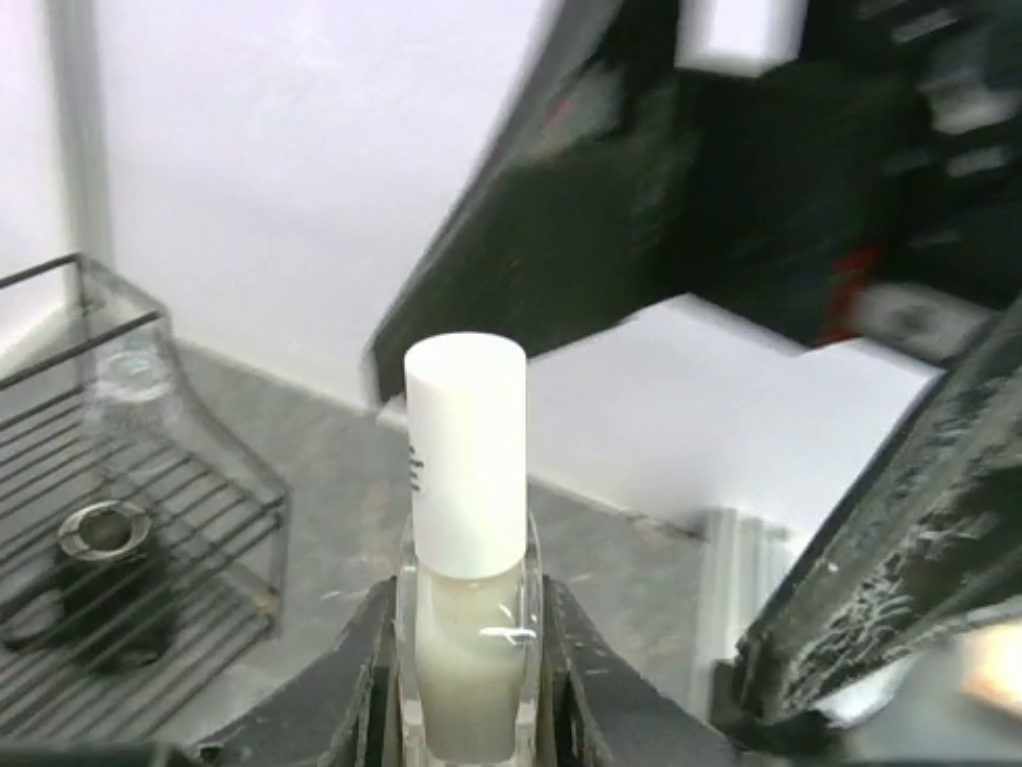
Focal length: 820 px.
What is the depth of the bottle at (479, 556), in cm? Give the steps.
Physical size ≈ 1.9 cm
Edge pixels: (403, 556), (537, 556)
Size in the image = 537 - 403 = 134 px
Distance = focal length · physical size / size in the image = 820 · 1.9 / 134 = 11.6 cm
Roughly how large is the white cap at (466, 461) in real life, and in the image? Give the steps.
Physical size ≈ 3.3 cm
Edge pixels: (466, 334), (466, 578)
Size in the image = 578 - 334 = 244 px
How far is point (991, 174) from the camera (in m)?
0.14
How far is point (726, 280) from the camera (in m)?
0.17
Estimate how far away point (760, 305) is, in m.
0.17
